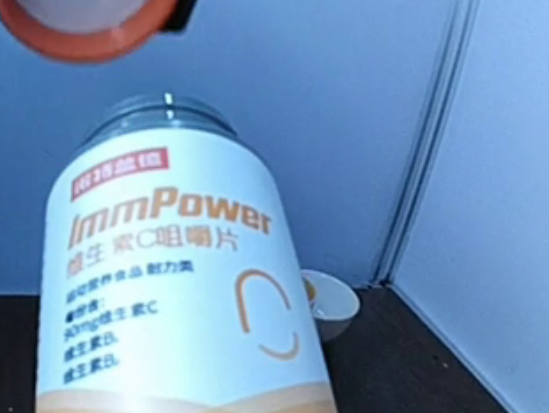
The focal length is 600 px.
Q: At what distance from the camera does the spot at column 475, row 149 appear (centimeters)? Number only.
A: 86.3
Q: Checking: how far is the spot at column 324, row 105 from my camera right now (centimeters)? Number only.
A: 84.5
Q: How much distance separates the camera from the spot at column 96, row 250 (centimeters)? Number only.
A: 9.6
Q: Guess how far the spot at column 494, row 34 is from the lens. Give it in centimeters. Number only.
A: 82.6
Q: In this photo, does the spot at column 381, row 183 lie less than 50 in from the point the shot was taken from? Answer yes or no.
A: yes
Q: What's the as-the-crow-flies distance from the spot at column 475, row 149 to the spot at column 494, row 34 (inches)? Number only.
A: 6.8
